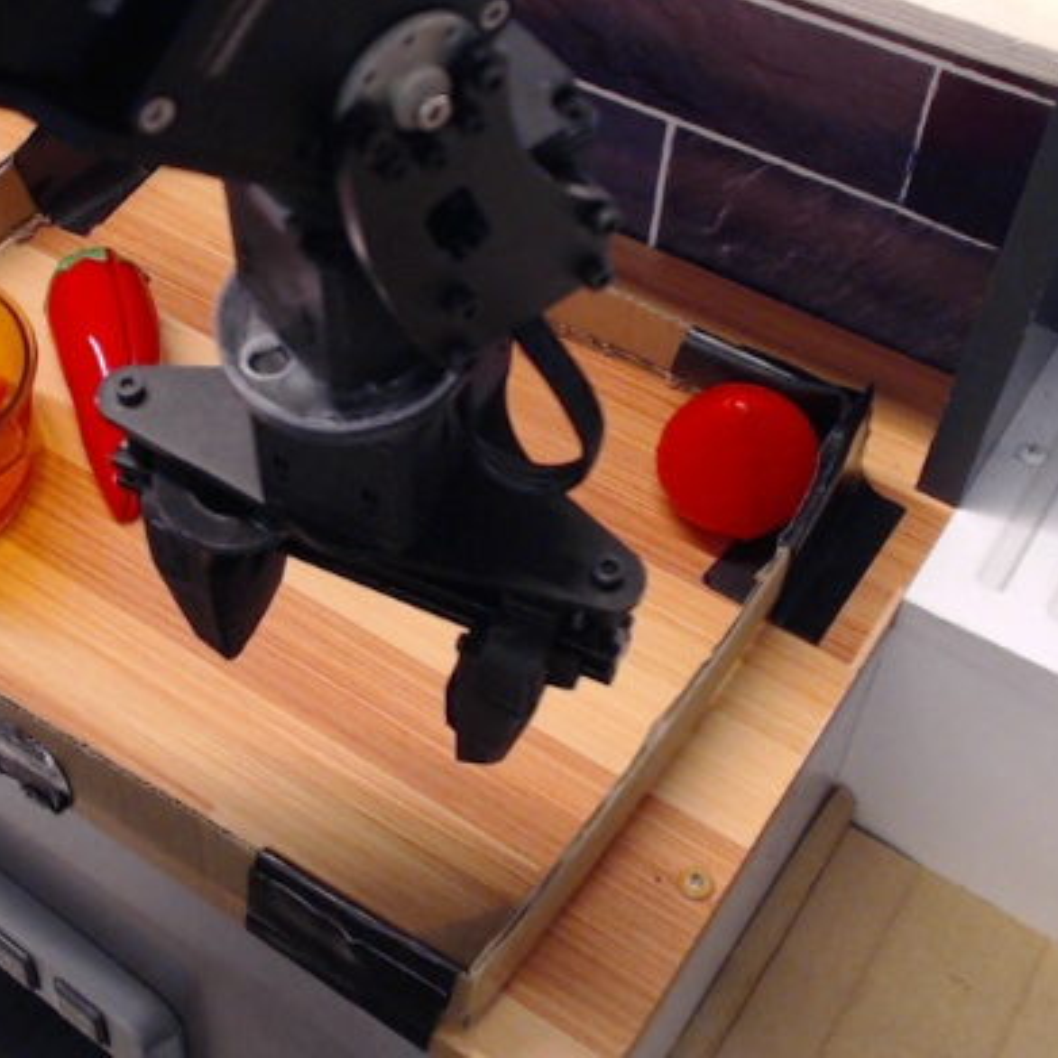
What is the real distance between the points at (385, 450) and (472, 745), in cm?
9.1
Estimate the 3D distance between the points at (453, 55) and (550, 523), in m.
0.11
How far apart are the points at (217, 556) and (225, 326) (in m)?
0.07
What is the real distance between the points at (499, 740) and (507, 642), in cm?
3.4
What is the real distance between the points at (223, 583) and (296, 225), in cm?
12.1
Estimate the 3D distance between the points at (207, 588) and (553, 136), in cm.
12.8
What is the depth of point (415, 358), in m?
0.24
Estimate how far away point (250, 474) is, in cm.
28.4
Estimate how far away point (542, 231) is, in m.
0.22
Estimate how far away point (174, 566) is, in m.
0.31
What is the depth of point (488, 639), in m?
0.28
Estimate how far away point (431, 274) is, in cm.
20.9
